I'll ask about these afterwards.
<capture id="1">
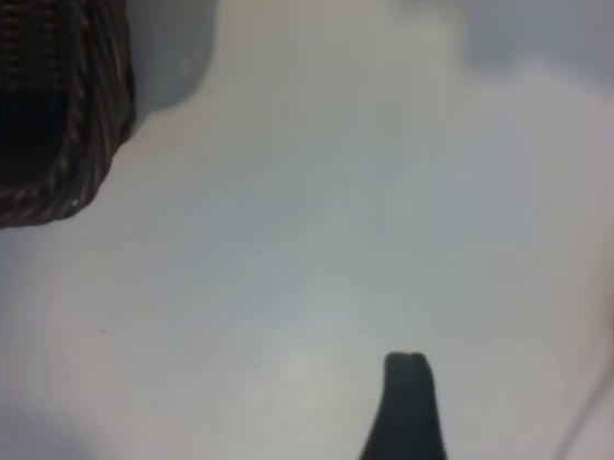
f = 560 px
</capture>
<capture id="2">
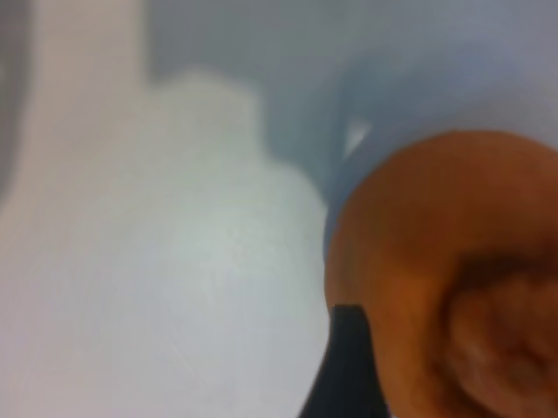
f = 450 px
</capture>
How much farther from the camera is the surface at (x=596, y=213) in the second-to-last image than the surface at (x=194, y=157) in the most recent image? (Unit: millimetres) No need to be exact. 130 millimetres
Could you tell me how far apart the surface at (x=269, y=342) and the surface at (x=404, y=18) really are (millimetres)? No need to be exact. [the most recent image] About 144 millimetres
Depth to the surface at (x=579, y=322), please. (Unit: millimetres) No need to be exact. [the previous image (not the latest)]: About 311 millimetres
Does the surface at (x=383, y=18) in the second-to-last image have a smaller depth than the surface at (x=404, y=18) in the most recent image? Nope
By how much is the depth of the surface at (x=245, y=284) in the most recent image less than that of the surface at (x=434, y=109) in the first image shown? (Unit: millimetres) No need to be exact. 119 millimetres
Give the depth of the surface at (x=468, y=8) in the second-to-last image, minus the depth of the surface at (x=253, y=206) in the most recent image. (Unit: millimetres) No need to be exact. 122 millimetres
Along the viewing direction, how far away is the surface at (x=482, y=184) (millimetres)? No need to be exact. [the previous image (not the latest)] About 311 millimetres
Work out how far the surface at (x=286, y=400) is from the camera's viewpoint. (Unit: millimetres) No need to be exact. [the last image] About 207 millimetres
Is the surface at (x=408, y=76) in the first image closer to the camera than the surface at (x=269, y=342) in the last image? Nope
